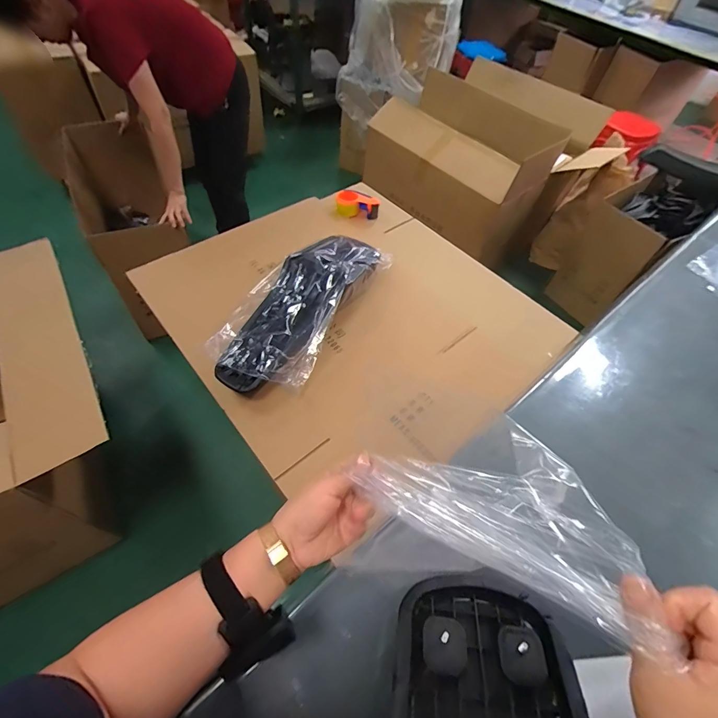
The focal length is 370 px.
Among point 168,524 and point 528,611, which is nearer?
point 528,611

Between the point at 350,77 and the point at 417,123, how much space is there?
620 mm

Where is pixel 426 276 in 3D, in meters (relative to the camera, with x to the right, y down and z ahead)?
(0.221, -0.272, 1.228)

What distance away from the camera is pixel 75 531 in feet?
3.264

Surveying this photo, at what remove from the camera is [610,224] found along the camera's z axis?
64.40 inches

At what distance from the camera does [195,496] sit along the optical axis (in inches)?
52.74

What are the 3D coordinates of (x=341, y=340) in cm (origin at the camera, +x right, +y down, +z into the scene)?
(-4.7, -5.0, 100.1)

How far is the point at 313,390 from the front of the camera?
0.903m

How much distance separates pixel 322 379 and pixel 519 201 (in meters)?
1.226

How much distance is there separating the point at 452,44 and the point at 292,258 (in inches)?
67.91

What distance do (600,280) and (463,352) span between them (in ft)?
3.823

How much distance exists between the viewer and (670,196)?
160.5cm

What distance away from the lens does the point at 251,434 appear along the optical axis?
87.4 centimetres

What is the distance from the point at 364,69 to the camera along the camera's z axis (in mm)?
1933

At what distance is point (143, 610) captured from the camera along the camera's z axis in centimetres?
32.1

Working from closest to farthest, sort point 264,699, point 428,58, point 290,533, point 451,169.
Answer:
point 290,533, point 264,699, point 451,169, point 428,58

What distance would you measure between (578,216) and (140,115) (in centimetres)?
199.1

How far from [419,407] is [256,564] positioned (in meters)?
0.618

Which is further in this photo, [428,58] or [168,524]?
[428,58]

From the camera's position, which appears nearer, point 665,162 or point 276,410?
point 276,410

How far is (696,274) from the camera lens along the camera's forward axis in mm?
882

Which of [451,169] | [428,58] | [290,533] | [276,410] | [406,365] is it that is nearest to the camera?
[290,533]

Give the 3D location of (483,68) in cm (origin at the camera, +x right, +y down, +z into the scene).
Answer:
(65.0, -151.4, 194.7)
